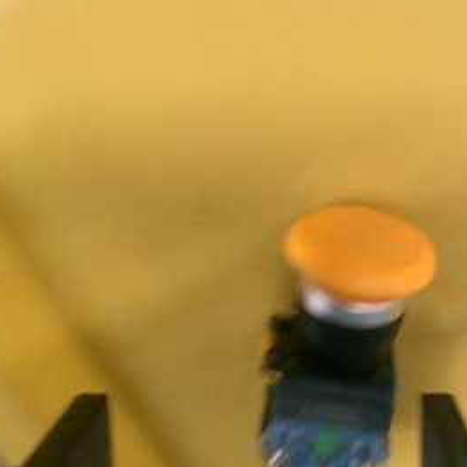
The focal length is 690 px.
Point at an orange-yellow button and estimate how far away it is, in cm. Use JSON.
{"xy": [359, 252], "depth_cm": 16.9}
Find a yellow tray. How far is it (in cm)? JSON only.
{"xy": [122, 15], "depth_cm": 17.9}
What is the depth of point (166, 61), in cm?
18.3
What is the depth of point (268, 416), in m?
0.187
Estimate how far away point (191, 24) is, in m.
0.179
